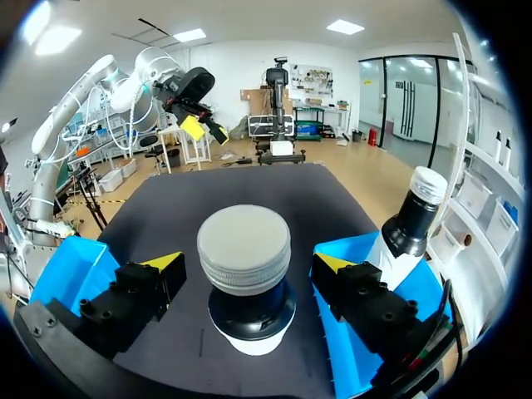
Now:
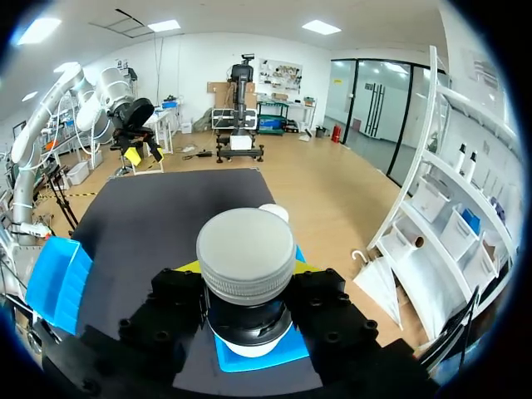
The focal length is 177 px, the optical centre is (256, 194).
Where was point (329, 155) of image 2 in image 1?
[367, 158]
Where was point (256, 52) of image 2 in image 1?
[288, 56]
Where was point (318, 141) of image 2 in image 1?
[355, 146]
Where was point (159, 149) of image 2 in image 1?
[221, 129]
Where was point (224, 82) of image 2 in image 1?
[258, 89]
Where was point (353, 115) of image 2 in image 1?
[387, 117]
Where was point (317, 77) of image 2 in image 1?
[348, 80]
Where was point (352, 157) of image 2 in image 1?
[390, 160]
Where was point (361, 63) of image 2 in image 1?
[388, 61]
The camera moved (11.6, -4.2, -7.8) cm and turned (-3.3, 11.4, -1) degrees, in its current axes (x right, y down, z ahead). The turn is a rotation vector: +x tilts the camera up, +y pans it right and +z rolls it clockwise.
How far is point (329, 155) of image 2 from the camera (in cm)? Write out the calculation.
Match in image 1: (367, 158)
Lens distortion: too large to triangulate
Depth by eye: about 309.4 cm
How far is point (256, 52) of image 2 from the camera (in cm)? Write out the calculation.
Match in image 1: (288, 56)
Lens distortion: too large to triangulate
Depth by eye: about 309.5 cm
